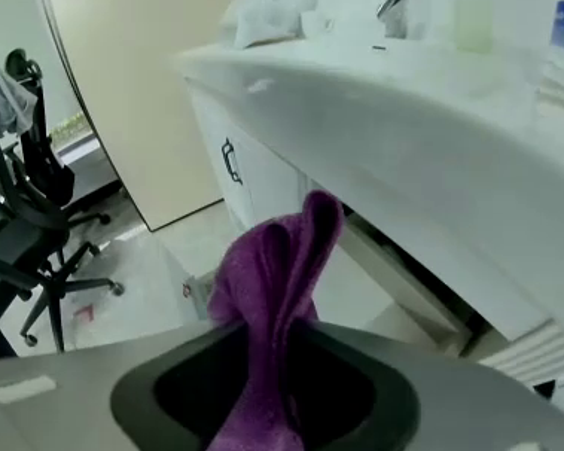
Prompt: How far is the crumpled purple cloth seen at (x=274, y=310) located from the surface at (x=228, y=218)?
[A] 113 cm
[B] 73 cm
Response: [A] 113 cm

Prompt: how far away is the crumpled purple cloth seen at (x=274, y=310) from the camera in this shot
[A] 22 cm
[B] 5 cm
[C] 10 cm
[D] 2 cm
Response: [C] 10 cm

Prompt: Estimate the distance from the camera to the surface at (x=228, y=218).
[A] 1017 cm
[B] 120 cm
[C] 244 cm
[D] 498 cm
Response: [B] 120 cm

Prompt: the depth at the surface at (x=159, y=295)?
[A] 92 cm
[B] 155 cm
[C] 54 cm
Response: [A] 92 cm

Prompt: If I'm looking through this camera, how far away is the surface at (x=414, y=58)?
[A] 35 cm
[B] 19 cm
Response: [A] 35 cm

Prompt: What's the z-distance of the surface at (x=255, y=341) from the camera?
[A] 10 cm
[B] 5 cm
[C] 22 cm
[D] 2 cm
Response: [A] 10 cm

Prompt: Work out how far the surface at (x=159, y=295) is from the surface at (x=255, y=341).
[A] 51 cm
[B] 101 cm
Response: [B] 101 cm

Prompt: So how far is the surface at (x=252, y=352) from the surface at (x=404, y=49)?
[A] 14 cm
[B] 22 cm
[C] 36 cm
[D] 58 cm
Response: [D] 58 cm

